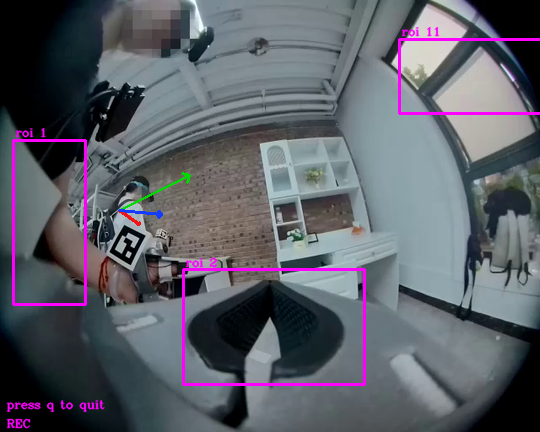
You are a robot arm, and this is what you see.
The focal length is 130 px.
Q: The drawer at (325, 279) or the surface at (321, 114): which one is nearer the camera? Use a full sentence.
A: Looking at the drawer at (325, 279) and the surface at (321, 114), the camera sits closer to the drawer at (325, 279).
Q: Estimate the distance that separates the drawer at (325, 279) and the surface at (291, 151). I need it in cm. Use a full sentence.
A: The real-world distance between the drawer at (325, 279) and the surface at (291, 151) is approximately 142.8 centimetres.
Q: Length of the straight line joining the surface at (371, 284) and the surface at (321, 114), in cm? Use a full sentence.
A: Between the surface at (371, 284) and the surface at (321, 114), the distance is 243.7 centimetres.
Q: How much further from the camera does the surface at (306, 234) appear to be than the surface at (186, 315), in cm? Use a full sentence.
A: Taking the surface at (186, 315) as the reference, the surface at (306, 234) is farther away by 108.5 centimetres.
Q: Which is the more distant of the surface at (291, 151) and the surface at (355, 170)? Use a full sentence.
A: Of the surface at (291, 151) and the surface at (355, 170), the one with the larger depth is the surface at (291, 151).
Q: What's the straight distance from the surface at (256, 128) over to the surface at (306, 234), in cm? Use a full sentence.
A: The real-world distance between the surface at (256, 128) and the surface at (306, 234) is approximately 171.0 centimetres.
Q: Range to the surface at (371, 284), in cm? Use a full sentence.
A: The surface at (371, 284) is at a depth of 112.2 centimetres.
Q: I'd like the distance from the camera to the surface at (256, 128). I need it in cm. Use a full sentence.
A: The depth of the surface at (256, 128) is 171.8 centimetres.
